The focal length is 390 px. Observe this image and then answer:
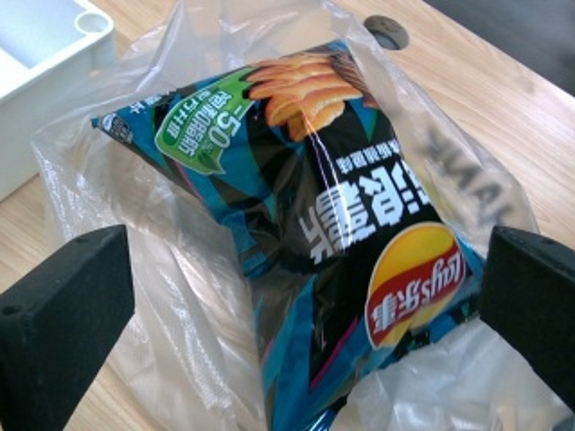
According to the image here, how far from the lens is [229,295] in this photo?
234 mm

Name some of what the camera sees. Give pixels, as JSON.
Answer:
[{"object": "clear plastic bag", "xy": [189, 270]}]

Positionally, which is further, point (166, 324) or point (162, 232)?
point (162, 232)

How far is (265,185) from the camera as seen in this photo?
19.5 centimetres

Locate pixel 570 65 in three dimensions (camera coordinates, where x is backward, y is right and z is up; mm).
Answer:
(-1524, 1079, 573)

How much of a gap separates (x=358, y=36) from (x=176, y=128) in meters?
0.138

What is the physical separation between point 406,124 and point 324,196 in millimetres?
145

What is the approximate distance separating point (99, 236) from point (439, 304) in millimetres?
150

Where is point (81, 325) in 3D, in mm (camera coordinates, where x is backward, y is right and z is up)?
(-70, -38, -20)

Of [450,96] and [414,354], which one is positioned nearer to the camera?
[414,354]

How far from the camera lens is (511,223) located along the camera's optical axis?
26.7 cm

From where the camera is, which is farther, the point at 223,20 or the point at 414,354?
the point at 223,20

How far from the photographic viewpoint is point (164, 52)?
198 mm

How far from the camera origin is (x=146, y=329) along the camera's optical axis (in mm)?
179

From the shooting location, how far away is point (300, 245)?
0.594 ft

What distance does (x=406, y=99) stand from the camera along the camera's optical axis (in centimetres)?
25.0

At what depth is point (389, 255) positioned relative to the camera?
0.156 m

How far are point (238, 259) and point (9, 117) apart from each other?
143 mm
